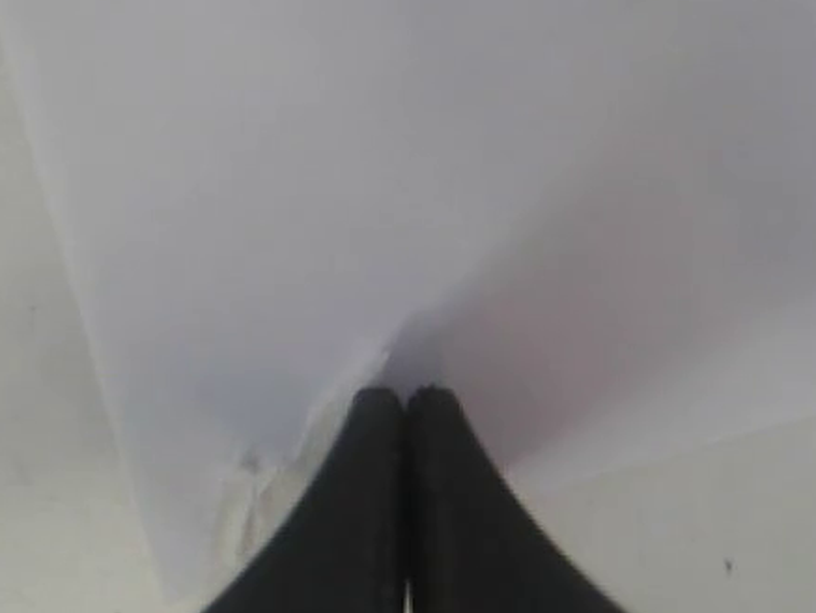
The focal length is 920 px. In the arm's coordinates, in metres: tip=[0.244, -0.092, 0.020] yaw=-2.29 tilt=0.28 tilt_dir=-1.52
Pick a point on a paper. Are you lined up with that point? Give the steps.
Paper: pixel (604, 94)
Spot straight below the gripper: (392, 438)
Gap right in the picture ~ 0.029 m
Gap up in the picture ~ 0.046 m
Picture right, in the arm's axes = (cos(yaw), sin(yaw)) = (cos(-2.29), sin(-2.29)) = (-0.659, -0.752)
Picture up, in the arm's axes = (-sin(yaw), cos(yaw)) = (0.752, -0.659)
Move = gap right * picture right + gap up * picture up = 0.029 * (-0.659, -0.752) + 0.046 * (0.752, -0.659) = (0.015, -0.052) m
Target = tip + move = (0.244, -0.092) + (0.015, -0.052) = (0.259, -0.144) m
Length of the move = sqrt(0.015**2 + (-0.052)**2) = 0.054 m
Lined up (within 0.02 m)? 0.054 >= 0.02, so no
